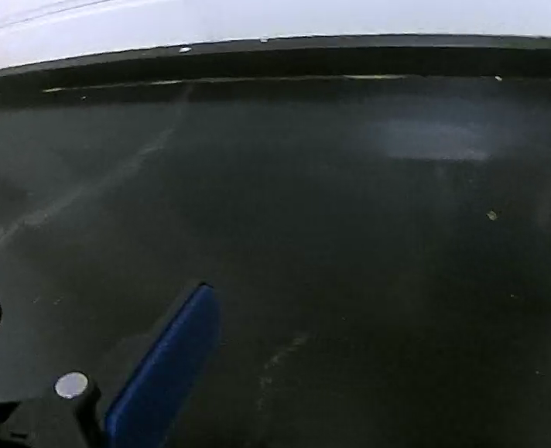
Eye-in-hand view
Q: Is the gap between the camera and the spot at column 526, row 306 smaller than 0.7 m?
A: Yes
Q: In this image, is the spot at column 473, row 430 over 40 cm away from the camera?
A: No
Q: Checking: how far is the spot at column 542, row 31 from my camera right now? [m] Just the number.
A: 0.365
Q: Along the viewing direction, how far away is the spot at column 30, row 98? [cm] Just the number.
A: 64.2
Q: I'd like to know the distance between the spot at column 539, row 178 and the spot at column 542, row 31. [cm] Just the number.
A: 14.8
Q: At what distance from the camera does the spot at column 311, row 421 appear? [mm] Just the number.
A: 317
